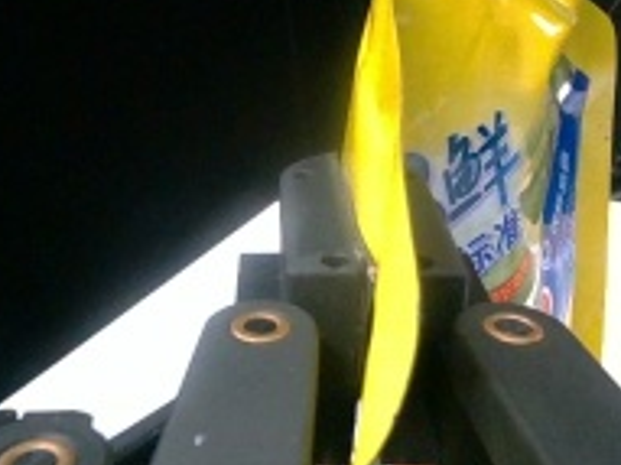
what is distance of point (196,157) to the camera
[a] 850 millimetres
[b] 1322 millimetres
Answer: b
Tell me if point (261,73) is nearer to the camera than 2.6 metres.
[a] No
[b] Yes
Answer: b
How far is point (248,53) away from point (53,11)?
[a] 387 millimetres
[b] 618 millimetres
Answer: a
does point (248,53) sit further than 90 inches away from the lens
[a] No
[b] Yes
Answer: a
